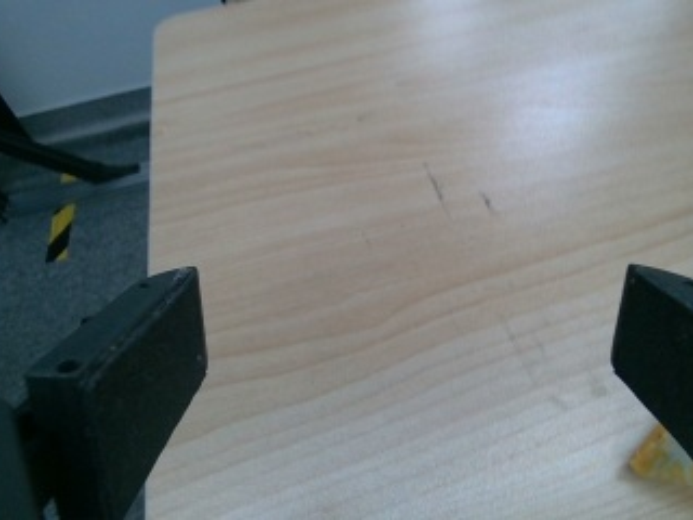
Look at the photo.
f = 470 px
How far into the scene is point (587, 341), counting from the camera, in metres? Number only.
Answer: 0.180
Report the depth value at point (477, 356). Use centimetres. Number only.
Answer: 18.1
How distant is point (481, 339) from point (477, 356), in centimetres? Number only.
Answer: 0.8
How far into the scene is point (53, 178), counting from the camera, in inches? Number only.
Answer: 51.1
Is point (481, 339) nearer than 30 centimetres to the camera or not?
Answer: yes
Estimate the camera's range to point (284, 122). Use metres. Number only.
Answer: 0.292
